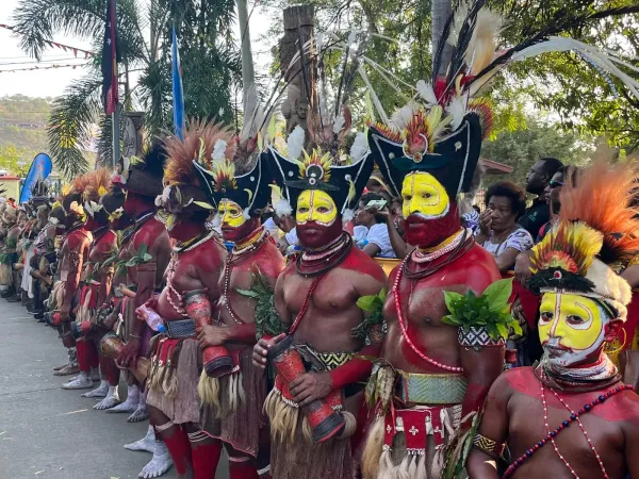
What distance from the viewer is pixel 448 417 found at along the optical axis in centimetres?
332

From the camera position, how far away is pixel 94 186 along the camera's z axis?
29.5 feet

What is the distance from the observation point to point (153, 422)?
5633 mm

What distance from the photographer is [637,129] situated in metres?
8.23

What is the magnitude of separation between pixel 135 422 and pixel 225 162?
3.62 meters

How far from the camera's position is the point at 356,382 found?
400cm

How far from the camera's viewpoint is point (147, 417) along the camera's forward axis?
756 centimetres

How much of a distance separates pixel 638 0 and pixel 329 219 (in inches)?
166

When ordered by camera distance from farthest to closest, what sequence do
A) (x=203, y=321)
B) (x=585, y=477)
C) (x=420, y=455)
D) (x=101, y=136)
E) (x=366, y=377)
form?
(x=101, y=136)
(x=203, y=321)
(x=366, y=377)
(x=420, y=455)
(x=585, y=477)

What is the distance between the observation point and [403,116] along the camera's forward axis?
3.69 metres

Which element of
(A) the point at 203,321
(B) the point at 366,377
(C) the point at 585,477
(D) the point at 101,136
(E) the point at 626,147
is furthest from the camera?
(D) the point at 101,136

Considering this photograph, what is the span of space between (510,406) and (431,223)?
3.21ft

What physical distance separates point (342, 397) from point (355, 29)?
2250mm

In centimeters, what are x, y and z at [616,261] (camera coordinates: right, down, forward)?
(112, 8, 279)

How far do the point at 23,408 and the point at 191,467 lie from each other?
3442 millimetres

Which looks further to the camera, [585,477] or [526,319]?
[526,319]

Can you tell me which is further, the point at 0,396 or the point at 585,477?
the point at 0,396

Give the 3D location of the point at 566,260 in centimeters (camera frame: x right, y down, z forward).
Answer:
(91, 8, 272)

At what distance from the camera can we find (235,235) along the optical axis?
4.98 metres

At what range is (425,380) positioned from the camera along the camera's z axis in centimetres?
335

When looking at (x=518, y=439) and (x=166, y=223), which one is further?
(x=166, y=223)

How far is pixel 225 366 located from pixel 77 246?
4952 mm

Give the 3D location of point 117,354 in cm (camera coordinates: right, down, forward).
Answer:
(-168, 96, 611)
